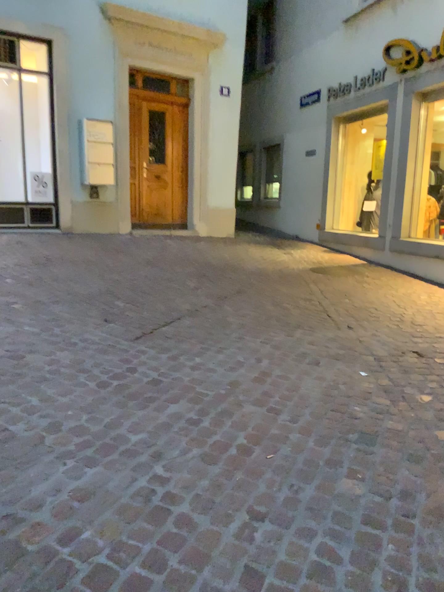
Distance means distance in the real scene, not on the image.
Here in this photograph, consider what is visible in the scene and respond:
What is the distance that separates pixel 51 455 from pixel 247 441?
88 cm

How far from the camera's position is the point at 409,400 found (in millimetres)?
2887

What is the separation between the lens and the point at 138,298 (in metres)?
4.41

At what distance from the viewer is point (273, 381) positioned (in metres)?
3.00

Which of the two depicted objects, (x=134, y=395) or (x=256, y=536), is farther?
(x=134, y=395)

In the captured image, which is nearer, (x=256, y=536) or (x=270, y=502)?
(x=256, y=536)

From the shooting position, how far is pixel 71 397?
2547 millimetres

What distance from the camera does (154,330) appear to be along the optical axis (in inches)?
144

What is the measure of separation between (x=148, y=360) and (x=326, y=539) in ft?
5.49

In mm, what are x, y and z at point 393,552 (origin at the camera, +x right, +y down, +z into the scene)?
(599, 916, 1701)

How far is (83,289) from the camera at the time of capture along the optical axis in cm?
449

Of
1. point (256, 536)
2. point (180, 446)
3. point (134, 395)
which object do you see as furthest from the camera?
point (134, 395)

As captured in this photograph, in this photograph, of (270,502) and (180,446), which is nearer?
(270,502)

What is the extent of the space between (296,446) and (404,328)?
90.3 inches

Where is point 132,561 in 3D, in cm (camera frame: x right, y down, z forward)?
(-29, 87, 157)

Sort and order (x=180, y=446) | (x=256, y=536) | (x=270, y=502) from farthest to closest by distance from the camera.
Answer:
1. (x=180, y=446)
2. (x=270, y=502)
3. (x=256, y=536)

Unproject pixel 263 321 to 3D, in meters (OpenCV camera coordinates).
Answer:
(0.36, 0.27, 4.14)

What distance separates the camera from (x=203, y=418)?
2492mm

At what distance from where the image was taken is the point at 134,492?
1876 millimetres

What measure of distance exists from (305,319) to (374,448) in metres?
2.03

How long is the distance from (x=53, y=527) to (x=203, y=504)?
0.54 meters

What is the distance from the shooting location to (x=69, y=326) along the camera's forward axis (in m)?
3.56

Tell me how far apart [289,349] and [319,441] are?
123 centimetres
